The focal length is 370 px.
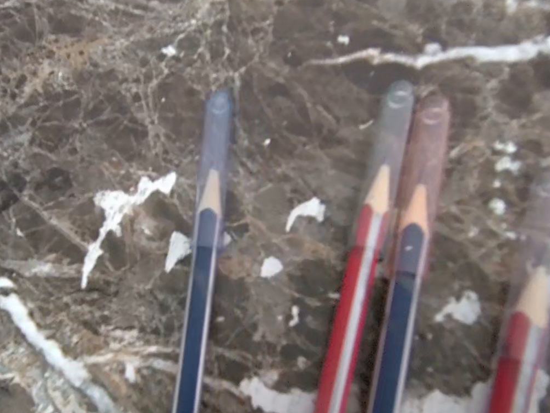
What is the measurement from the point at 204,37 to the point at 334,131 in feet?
0.179

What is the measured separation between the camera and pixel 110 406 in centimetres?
9.3

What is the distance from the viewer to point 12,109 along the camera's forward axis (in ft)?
0.395

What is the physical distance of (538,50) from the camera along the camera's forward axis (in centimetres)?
13.5

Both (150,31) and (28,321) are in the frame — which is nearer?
(28,321)

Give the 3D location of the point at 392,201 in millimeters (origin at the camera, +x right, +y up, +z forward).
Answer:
(31, 1, 112)

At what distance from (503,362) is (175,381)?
0.083 meters

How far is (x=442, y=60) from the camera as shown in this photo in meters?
0.133

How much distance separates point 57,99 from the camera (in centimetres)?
12.2

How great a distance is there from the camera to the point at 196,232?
4.25 inches

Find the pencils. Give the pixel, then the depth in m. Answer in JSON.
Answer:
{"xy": [193, 323], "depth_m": 0.099}

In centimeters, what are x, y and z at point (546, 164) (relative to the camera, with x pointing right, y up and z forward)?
(7.3, 0.9, 12.3)

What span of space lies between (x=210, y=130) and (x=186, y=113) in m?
0.012

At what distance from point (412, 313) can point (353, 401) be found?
0.086ft

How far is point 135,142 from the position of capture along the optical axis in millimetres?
119

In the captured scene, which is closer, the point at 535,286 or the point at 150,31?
the point at 535,286

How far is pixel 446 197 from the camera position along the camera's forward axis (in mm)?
119
